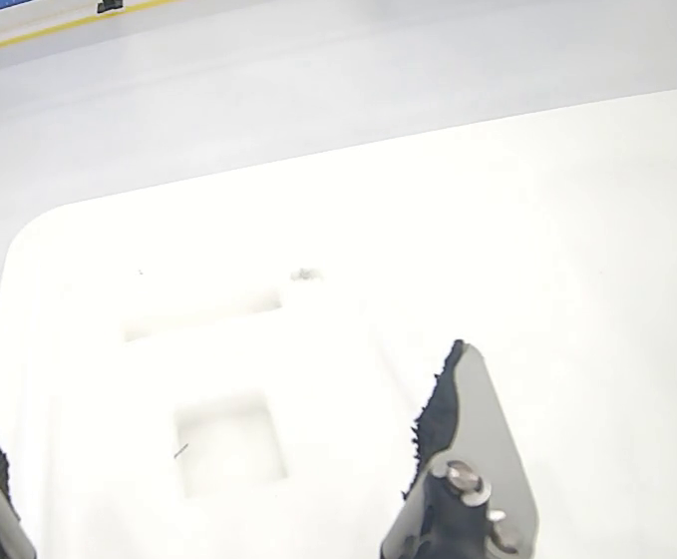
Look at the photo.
the point at [157, 73] camera range (cm): 178.9
the point at [430, 506] distance from the point at [647, 211] (cm): 36.7
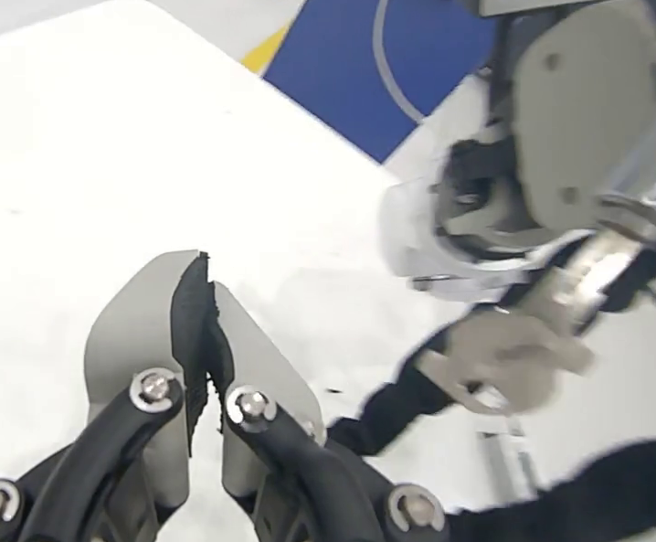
the point at [253, 373] camera range (cm): 9.7
the point at [375, 106] distance from the point at [253, 373] (cm): 114.8
